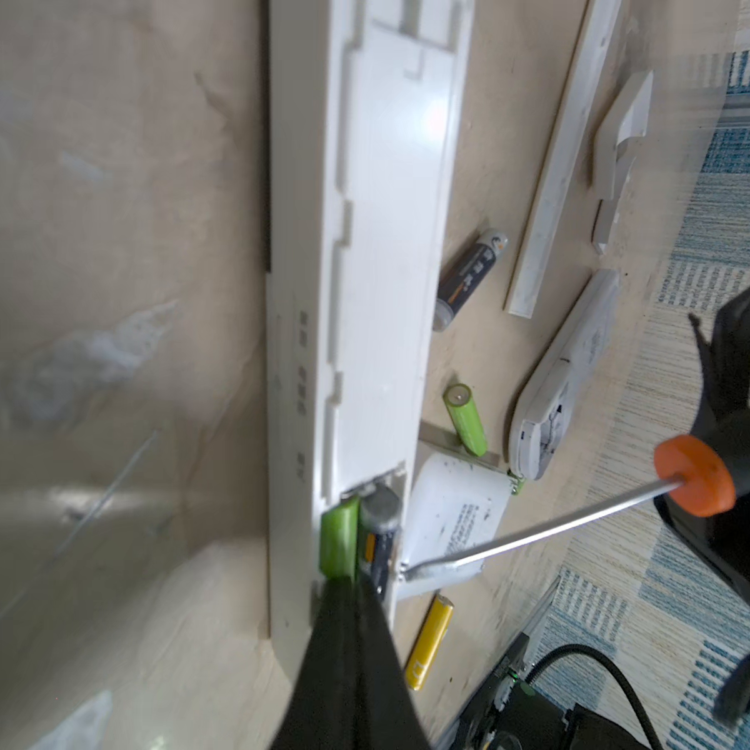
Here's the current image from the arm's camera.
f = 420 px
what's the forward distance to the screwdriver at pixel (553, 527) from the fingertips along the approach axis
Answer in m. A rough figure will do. roughly 0.03 m
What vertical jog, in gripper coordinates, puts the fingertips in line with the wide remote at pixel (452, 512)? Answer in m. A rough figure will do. 0.03 m down
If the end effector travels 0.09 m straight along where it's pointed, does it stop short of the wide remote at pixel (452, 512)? nope
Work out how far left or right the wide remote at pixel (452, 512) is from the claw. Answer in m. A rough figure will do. 0.04 m right
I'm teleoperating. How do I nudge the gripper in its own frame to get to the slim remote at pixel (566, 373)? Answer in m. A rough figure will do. 0.12 m right / 0.02 m down / 0.14 m forward
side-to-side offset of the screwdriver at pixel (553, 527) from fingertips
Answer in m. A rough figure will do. 0.06 m right
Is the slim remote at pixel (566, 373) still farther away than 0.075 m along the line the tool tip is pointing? yep
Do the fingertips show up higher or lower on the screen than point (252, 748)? higher
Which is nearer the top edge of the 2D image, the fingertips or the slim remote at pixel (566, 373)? the slim remote at pixel (566, 373)
